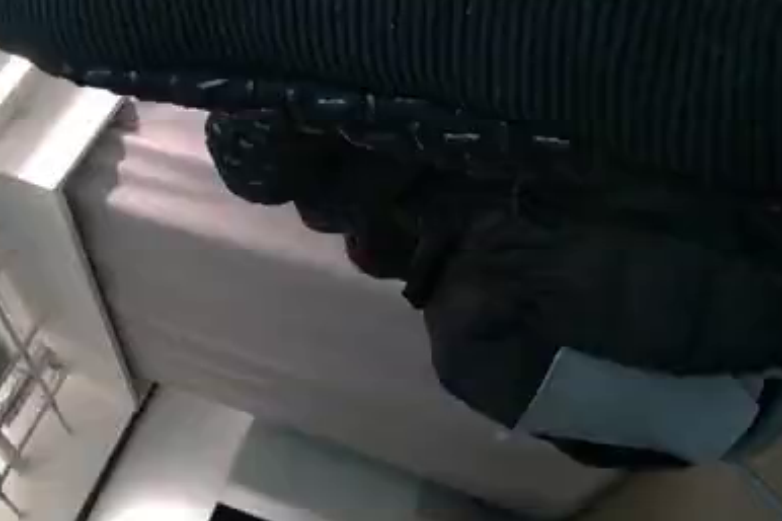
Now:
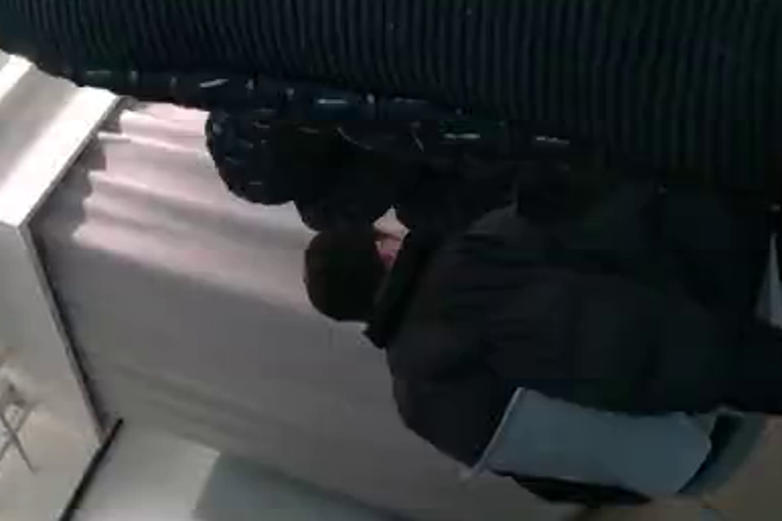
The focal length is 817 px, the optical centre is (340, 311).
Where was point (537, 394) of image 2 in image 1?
[580, 354]
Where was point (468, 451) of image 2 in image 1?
[508, 412]
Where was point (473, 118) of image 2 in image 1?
on the gripper
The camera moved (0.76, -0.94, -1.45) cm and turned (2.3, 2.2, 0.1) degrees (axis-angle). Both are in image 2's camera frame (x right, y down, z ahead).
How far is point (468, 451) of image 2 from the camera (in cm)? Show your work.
Same point in image 1: (508, 412)
Lens distortion: small
With the camera's turn undone = (508, 412) rotated by (-2.3, -2.2, -0.1) degrees = (477, 444)
Disparity in x = 477 - 468 = 9 px, too small to triangulate
Depth ≈ 112.7 cm
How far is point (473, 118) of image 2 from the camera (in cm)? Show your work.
Same point in image 1: it moves with the camera, so can't triangulate
Depth ≈ 6.8 cm
